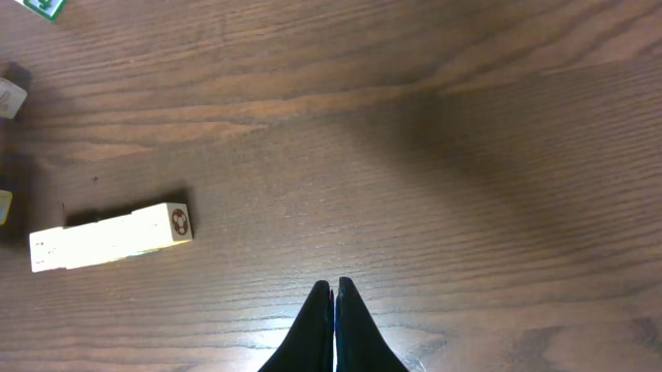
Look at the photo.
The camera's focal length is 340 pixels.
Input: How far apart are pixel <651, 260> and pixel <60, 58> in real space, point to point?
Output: About 20.1 inches, straight-line.
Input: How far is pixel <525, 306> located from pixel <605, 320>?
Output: My estimate is 2.0 inches.
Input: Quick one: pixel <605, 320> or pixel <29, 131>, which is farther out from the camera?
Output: Pixel <29, 131> is the farther one.
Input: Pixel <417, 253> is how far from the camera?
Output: About 9.8 inches.
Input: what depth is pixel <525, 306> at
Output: Looks like 9.3 inches.
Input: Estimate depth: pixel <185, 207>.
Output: Looks like 10.8 inches.
